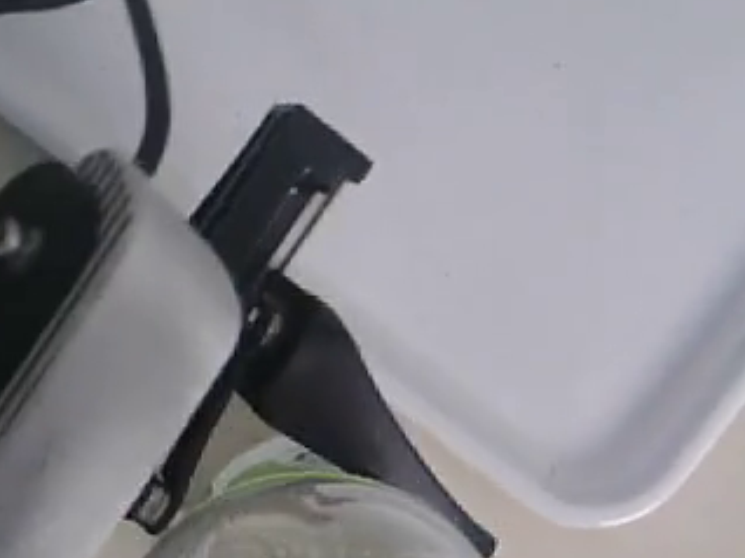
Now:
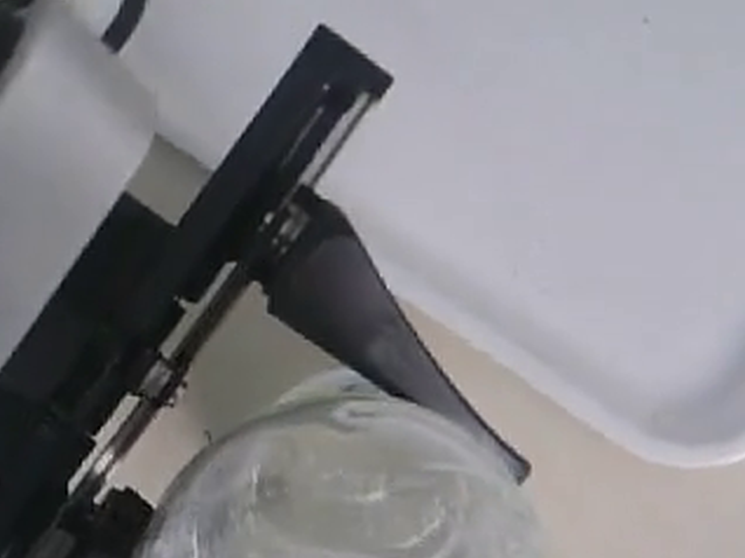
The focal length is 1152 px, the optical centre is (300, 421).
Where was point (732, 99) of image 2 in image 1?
[637, 158]
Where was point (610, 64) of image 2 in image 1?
[522, 109]
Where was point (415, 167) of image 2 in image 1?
hidden
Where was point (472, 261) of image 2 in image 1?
[377, 303]
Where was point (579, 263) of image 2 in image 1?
[484, 313]
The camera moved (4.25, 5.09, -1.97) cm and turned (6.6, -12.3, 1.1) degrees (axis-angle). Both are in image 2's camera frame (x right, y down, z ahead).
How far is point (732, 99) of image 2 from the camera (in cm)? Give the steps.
Same point in image 1: (637, 158)
Lens distortion: small
Without the rotation = (637, 158) rotated by (-6.6, 12.3, -1.1) degrees = (913, 268)
Disparity in x = 913 − 732 = 181 px
Pixels from centre = 913 − 300 = 613 px
Depth = (focal length × move right − pixels from centre × move ahead) ÷ disparity = (1152 × 4.25 − 613 × (-1.97)) ÷ 181 = (4896 − (-1207.61)) ÷ 181 = 6103.61 ÷ 181 = 33.7 cm
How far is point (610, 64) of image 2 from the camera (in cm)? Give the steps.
Same point in image 1: (522, 109)
Lens distortion: small
Without the rotation = (522, 109) rotated by (-6.6, 12.3, -1.1) degrees = (780, 226)
Disparity in x = 780 − 610 = 170 px
Pixels from centre = 780 − 300 = 480 px
Depth = (focal length × move right − pixels from centre × move ahead) ÷ disparity = (1152 × 4.25 − 480 × (-1.97)) ÷ 170 = (4896 − (-945.6)) ÷ 170 = 5841.6 ÷ 170 = 34.4 cm
